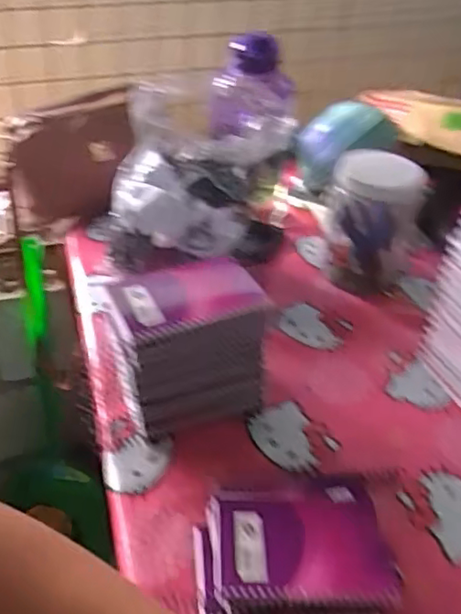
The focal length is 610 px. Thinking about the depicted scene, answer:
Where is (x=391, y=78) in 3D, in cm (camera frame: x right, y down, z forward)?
(30.1, -42.7, 111.9)

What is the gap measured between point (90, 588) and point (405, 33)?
1.062 metres

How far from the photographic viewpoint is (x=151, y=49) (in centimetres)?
92.6

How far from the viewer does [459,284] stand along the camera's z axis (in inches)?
24.21

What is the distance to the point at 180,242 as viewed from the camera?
73.9 cm

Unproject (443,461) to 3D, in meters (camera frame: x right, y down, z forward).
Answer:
(0.198, 0.143, 0.588)

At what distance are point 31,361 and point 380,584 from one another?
798 mm

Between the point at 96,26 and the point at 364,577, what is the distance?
0.794 m

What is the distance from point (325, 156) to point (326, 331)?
314mm

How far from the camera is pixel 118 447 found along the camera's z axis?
573 mm

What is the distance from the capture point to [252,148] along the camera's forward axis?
68.1cm

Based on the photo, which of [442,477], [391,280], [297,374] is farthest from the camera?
[391,280]

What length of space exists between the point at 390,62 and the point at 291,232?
454 mm

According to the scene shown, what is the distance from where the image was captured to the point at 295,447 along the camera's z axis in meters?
0.596

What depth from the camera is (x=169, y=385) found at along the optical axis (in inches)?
21.90

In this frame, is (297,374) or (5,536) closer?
(5,536)

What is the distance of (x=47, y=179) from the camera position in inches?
35.38

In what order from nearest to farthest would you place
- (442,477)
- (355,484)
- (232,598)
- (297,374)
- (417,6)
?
(232,598) < (355,484) < (442,477) < (297,374) < (417,6)

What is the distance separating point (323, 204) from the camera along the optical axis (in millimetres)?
916

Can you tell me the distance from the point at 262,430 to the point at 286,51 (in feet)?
2.307

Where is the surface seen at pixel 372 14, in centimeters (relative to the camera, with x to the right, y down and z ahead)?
(24.8, -51.1, 103.8)

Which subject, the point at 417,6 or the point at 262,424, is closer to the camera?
the point at 262,424

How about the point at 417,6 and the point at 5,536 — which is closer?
the point at 5,536
